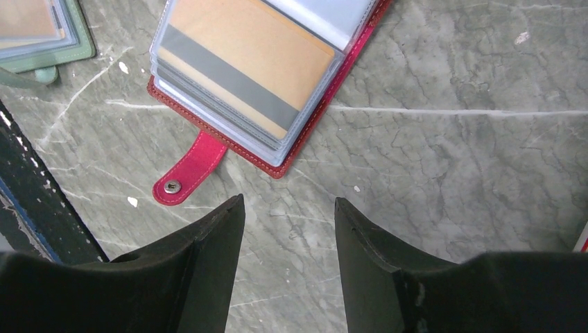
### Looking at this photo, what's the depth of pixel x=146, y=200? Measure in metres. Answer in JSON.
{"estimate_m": 0.240}

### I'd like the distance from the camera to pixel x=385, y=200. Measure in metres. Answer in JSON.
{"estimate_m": 0.181}

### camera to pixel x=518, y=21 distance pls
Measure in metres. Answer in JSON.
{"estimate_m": 0.131}

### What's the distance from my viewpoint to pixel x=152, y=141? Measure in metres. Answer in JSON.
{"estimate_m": 0.215}

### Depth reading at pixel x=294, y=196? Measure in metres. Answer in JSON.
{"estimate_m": 0.198}

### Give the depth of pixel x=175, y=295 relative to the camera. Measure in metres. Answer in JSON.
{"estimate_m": 0.068}

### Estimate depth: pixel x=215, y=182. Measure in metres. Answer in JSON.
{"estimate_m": 0.212}

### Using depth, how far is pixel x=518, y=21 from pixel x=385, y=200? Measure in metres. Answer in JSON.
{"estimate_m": 0.108}

